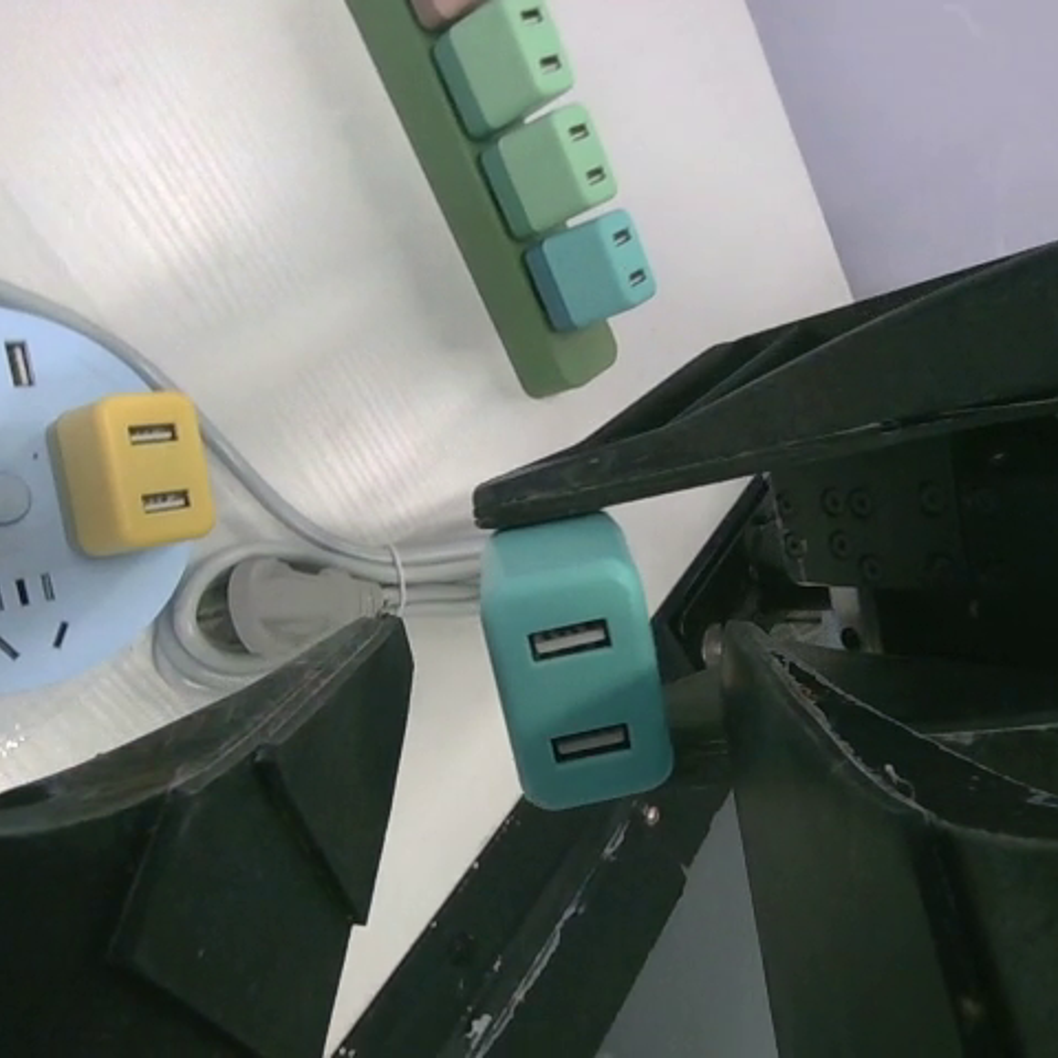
(1) Which way in the image should the round light-blue power hub be dragged so it ends up nearer the teal charger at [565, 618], right or left?
Solution: right
(2) Were the round light-blue power hub swapped with the teal charger, would the round light-blue power hub move toward the left side of the frame?
Solution: no
(3) If the camera faces along -z, as in OpenGL, which would have the smaller z coordinate, the round light-blue power hub or the teal charger?
Solution: the round light-blue power hub
(4) With +z pointing forward from the camera, does the teal charger have the greater z coordinate compared with the round light-blue power hub?
Solution: no
